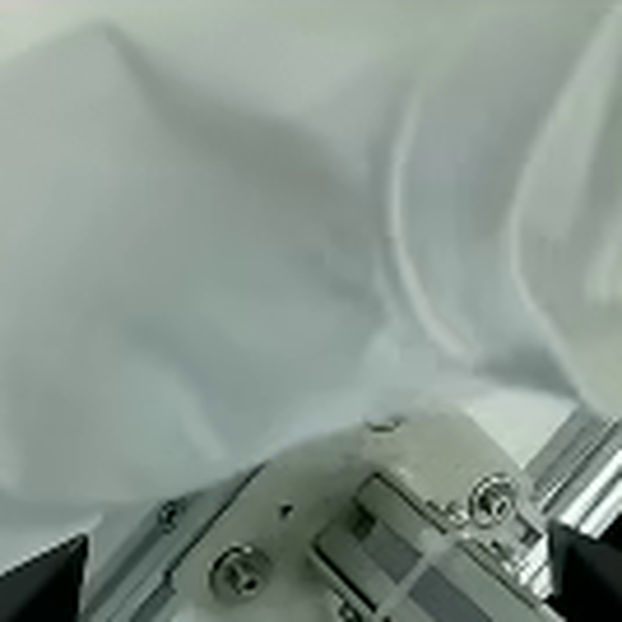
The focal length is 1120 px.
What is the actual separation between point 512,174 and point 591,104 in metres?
0.040

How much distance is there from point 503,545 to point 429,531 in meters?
0.066

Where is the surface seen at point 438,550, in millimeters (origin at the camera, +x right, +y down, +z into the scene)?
(38, 71, 330)

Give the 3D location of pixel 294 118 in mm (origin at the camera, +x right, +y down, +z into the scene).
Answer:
(-5, -54, 317)

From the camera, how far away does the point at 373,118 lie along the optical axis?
0.330m

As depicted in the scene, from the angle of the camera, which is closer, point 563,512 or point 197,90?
point 197,90

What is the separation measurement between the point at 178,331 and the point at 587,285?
155 mm

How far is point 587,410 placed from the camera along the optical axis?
1.400ft

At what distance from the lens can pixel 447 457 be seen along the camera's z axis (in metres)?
0.373

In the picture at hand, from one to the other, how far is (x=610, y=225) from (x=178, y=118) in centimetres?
17.0

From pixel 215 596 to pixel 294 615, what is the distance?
0.034 m

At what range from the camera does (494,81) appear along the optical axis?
34.5 cm

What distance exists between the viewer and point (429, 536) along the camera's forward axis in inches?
13.19

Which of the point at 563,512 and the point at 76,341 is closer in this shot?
the point at 76,341

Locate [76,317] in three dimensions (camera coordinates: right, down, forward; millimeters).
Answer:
(-64, 2, 306)

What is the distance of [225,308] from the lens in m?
0.329

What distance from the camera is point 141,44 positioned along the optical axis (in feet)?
0.945

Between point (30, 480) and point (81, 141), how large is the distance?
99 mm

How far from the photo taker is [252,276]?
12.95 inches

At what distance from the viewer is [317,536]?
0.356 meters
